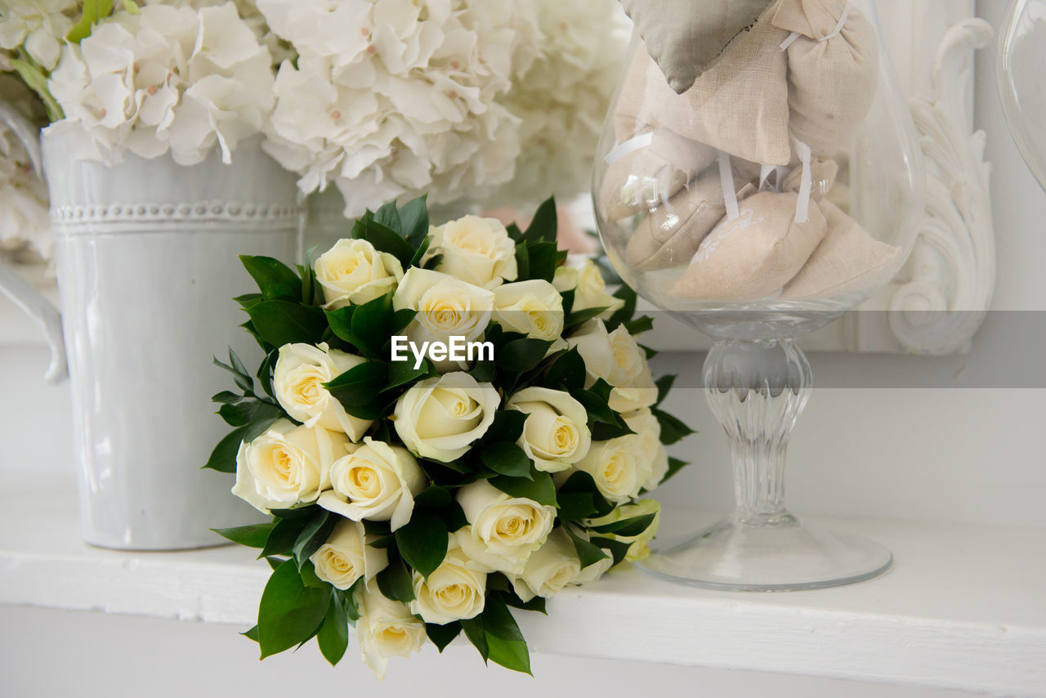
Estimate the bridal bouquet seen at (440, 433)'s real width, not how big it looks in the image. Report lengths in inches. About 10.2 inches.
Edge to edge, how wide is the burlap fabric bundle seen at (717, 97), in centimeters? About 9.0 centimeters.
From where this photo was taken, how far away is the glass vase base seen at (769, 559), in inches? About 28.6 inches.
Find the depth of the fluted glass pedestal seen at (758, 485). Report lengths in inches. About 30.0 inches.
